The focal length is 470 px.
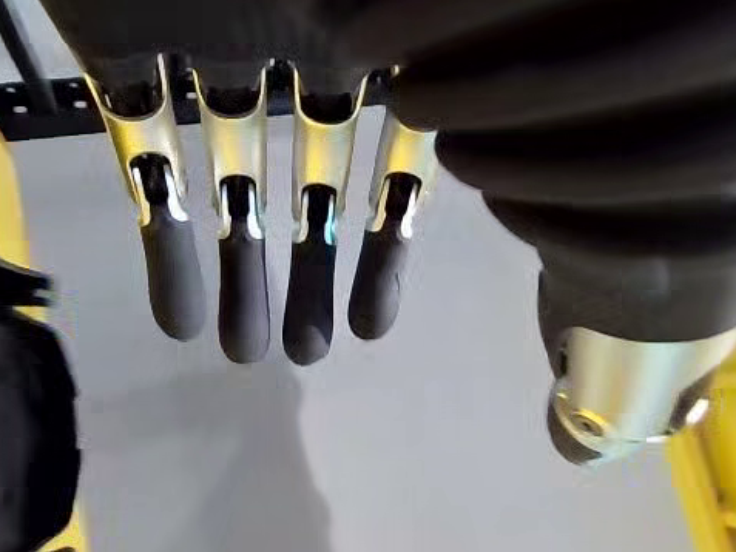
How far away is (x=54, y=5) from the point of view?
0.213ft

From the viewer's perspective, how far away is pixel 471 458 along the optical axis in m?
0.81

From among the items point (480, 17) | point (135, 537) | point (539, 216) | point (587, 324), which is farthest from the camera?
point (135, 537)

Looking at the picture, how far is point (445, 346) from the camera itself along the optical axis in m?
0.83

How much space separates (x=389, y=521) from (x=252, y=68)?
786 millimetres

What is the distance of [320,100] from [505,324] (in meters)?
0.84

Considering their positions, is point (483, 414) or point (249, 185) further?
point (483, 414)

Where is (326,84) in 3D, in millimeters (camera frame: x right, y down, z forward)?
(-8, -36, 89)

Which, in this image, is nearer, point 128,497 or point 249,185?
point 249,185

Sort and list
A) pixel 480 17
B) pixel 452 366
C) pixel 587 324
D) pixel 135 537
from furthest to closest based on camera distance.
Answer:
pixel 452 366 → pixel 135 537 → pixel 587 324 → pixel 480 17

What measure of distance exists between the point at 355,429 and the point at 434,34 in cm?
74.1

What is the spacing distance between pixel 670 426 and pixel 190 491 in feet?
2.16

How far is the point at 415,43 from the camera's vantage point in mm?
63

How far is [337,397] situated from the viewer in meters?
0.74

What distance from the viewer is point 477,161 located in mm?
76

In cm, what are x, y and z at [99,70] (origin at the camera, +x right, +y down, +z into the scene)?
(-4.7, -3.6, 8.0)

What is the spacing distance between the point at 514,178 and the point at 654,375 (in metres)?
0.09

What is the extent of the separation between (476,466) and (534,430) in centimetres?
13.7

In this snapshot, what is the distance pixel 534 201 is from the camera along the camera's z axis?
0.08 m

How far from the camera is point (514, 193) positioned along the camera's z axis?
0.248ft

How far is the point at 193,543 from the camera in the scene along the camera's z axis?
63.5 cm

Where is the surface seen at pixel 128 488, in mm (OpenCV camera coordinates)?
(-330, 292, 619)
